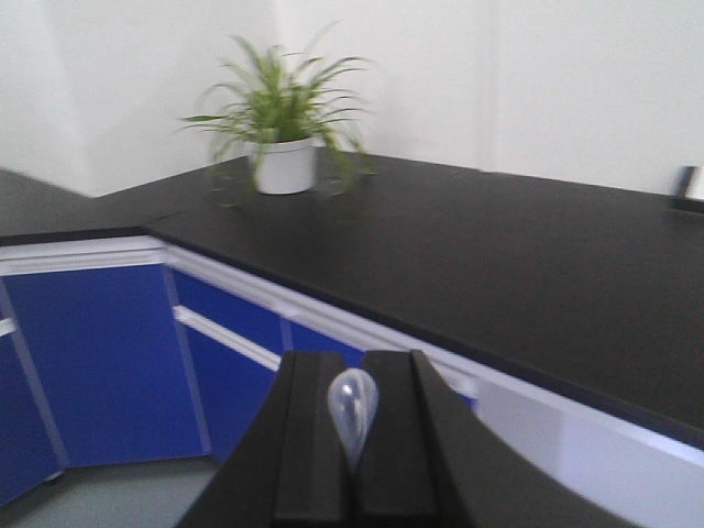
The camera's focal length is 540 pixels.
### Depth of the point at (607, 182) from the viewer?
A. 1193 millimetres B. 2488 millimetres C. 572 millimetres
A. 1193 millimetres

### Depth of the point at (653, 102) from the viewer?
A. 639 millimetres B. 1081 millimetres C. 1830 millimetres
B. 1081 millimetres

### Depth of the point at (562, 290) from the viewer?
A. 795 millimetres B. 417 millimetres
A. 795 millimetres

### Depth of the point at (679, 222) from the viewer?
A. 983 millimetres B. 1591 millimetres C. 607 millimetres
A. 983 millimetres

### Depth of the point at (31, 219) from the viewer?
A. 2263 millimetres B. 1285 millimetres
B. 1285 millimetres

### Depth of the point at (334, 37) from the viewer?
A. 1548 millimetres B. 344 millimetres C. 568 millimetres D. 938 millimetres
A. 1548 millimetres

